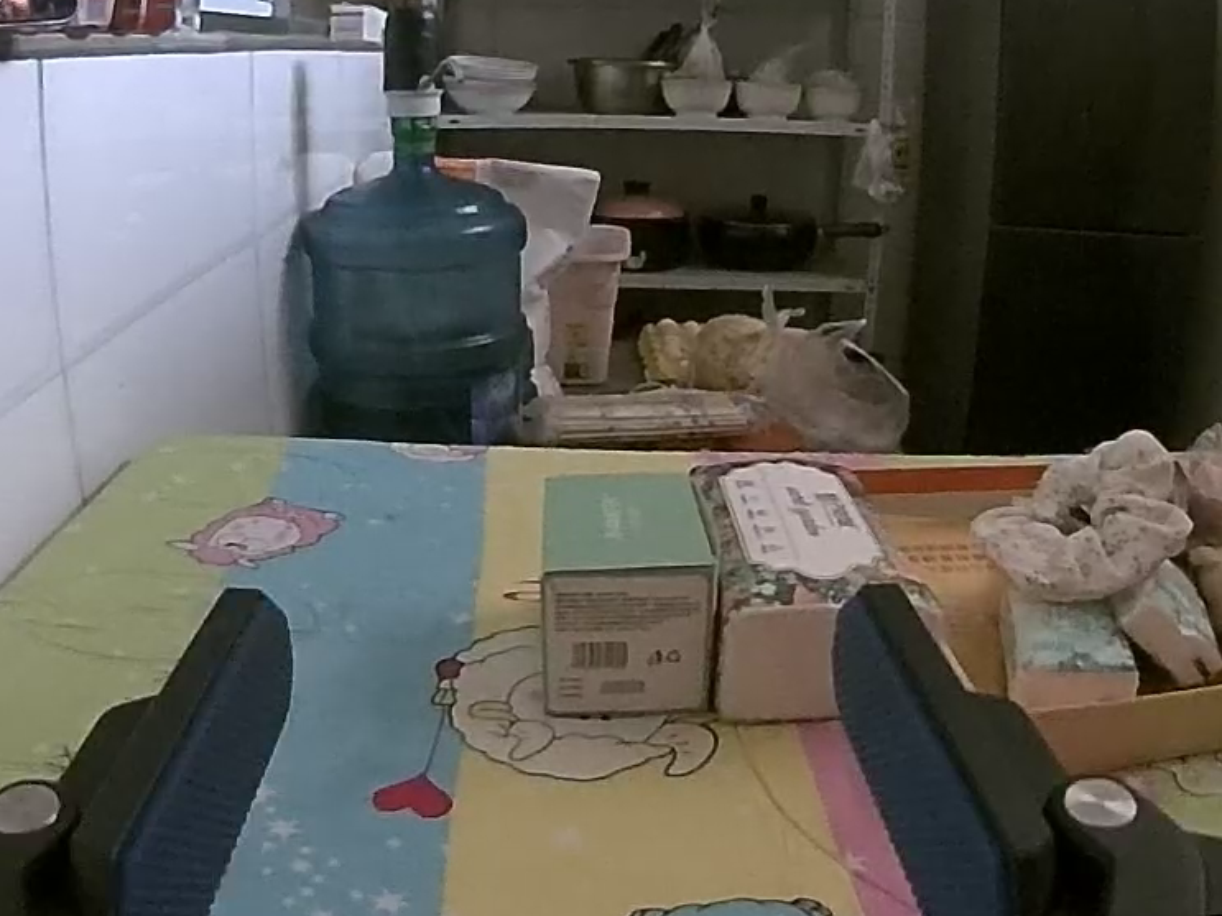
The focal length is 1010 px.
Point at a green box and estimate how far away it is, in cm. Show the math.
Pixel: (629, 566)
Endpoints: (543, 594), (714, 594)
Span in the image = 714 - 543 = 171 px
Actual span ≈ 6.3 cm
Distance from the camera = focal length * actual span / span in the image = 1010 * 6.3 / 171 = 37.2 cm
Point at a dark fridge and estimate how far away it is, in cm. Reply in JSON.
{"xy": [1068, 9], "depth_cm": 184.3}
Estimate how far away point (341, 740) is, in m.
0.358
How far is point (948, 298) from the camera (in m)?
2.188
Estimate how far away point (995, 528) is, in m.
0.415
